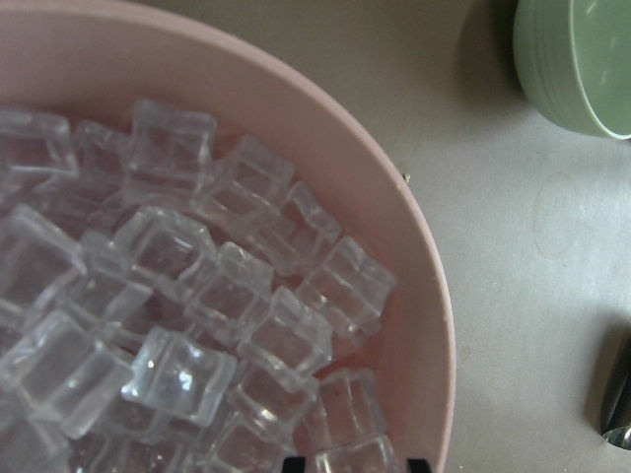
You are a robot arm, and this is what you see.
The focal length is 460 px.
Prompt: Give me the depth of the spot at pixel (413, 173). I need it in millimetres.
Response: 267

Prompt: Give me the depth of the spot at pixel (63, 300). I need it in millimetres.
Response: 126

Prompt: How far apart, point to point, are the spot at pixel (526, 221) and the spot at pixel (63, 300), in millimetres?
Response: 308

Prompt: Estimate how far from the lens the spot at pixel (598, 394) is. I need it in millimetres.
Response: 425

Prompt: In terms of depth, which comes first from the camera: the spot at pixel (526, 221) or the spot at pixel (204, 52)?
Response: spot at pixel (204, 52)

